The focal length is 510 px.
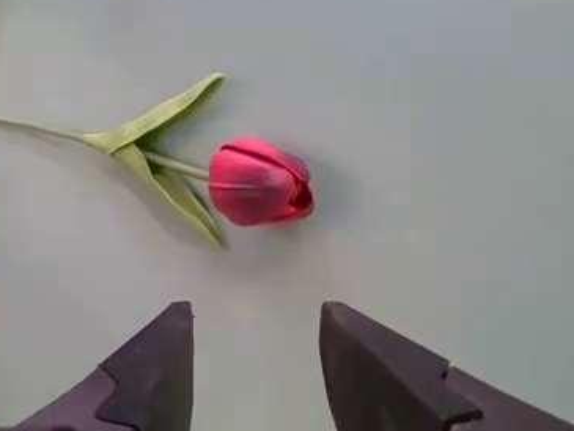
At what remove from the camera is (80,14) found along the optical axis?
303 millimetres

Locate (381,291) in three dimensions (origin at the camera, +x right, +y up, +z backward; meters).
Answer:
(0.034, -0.028, -0.193)

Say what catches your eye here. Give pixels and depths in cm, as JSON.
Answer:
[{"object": "red tulip", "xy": [258, 183], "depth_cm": 18.8}]

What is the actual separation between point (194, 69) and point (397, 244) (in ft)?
0.433

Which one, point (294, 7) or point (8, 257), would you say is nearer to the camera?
point (294, 7)

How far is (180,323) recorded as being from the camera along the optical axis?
0.290 ft

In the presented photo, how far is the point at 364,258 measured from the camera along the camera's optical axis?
7.74 inches

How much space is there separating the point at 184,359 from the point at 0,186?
331mm

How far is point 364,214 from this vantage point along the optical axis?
19.8cm

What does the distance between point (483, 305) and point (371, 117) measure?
77 millimetres

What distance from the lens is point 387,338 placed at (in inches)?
3.46

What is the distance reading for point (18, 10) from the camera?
13.60 inches

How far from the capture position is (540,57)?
170 mm

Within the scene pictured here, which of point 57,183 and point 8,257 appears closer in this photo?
point 57,183

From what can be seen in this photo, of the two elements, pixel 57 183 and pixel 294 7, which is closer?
pixel 294 7

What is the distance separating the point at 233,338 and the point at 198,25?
151 mm

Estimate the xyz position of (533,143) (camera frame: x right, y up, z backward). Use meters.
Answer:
(0.075, 0.022, -0.169)

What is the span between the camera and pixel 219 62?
24.1 cm
